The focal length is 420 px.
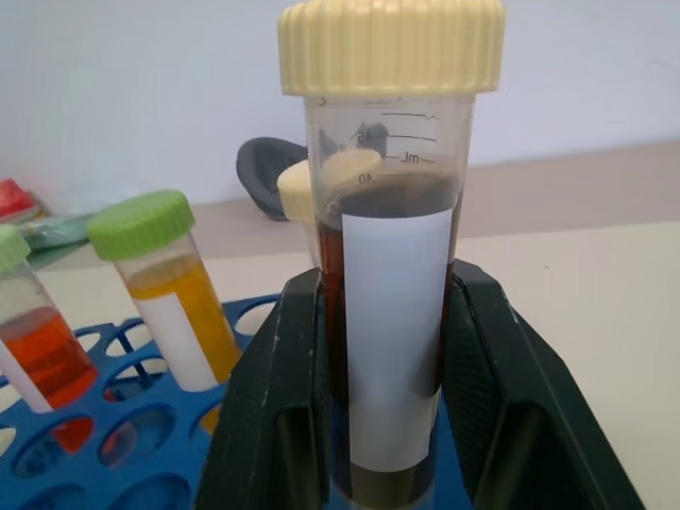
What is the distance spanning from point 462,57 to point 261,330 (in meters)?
0.051

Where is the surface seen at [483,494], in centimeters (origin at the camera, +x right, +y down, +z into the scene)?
(2.3, 3.9, 6.6)

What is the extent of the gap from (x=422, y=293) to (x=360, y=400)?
0.025 meters

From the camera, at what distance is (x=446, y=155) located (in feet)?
0.214

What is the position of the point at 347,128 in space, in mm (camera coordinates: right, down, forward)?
(2, -19, 64)

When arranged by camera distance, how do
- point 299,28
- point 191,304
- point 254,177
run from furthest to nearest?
1. point 254,177
2. point 191,304
3. point 299,28

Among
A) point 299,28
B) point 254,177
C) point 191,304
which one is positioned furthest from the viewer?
point 254,177

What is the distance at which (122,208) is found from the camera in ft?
0.504

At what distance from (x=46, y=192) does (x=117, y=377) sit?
678 mm

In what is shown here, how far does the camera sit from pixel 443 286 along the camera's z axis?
7.3 cm

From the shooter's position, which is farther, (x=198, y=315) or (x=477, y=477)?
(x=198, y=315)

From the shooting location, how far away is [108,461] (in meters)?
0.143

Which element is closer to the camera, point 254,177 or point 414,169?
point 414,169

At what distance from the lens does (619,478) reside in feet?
0.170

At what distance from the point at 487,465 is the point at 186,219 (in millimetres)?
119

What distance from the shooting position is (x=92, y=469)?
13.9cm

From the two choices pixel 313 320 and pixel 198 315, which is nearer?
pixel 313 320

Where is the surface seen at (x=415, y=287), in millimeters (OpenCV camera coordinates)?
(13, 6, 69)

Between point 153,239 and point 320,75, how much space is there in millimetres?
102

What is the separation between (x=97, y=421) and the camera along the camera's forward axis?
0.162m

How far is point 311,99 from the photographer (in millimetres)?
65

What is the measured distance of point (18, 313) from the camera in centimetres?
16.1

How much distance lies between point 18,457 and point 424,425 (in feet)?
0.529
